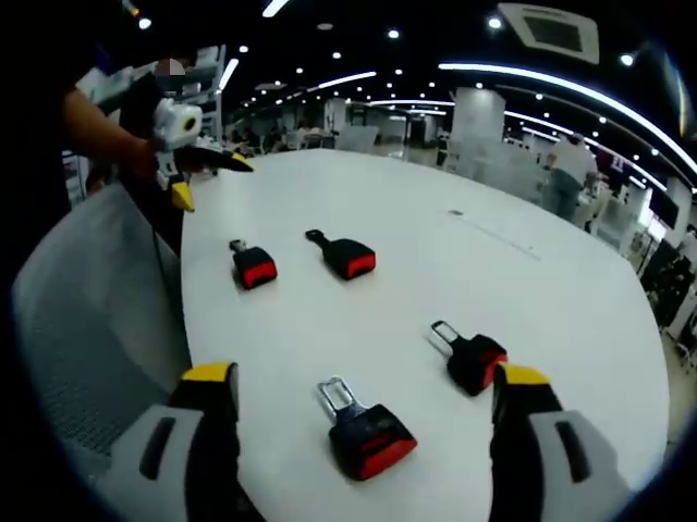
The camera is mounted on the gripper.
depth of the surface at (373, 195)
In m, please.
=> ~0.620 m
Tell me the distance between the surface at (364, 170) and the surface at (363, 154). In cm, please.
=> ~61.1 cm
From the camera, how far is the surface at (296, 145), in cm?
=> ~472.2 cm
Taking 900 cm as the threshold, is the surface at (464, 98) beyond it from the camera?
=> No
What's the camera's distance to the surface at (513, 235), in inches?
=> ~18.3 in
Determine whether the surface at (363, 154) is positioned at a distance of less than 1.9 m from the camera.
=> Yes
